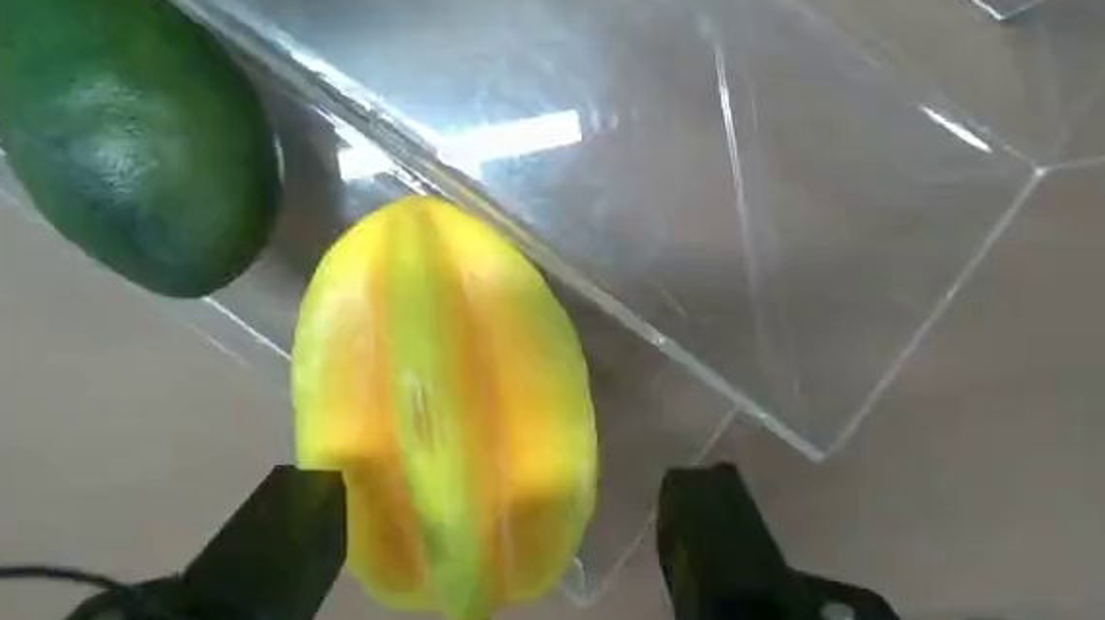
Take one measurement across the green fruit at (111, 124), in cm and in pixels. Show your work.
Real size: about 5.5 cm
Opposite edges: (34, 202), (206, 31)
Size in the image = sqrt((206 - 34)^2 + (202 - 31)^2) = 243 px
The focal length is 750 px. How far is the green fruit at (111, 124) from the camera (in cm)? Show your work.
Distance = focal length * real size / size in the image = 750 * 5.5 / 243 = 17.0 cm
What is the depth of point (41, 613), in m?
0.255
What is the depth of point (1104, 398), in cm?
25.1
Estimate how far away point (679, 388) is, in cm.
25.1
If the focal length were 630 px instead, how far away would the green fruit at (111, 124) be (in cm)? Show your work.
Distance = focal length * real size / size in the image = 630 * 5.5 / 243 = 14.3 cm
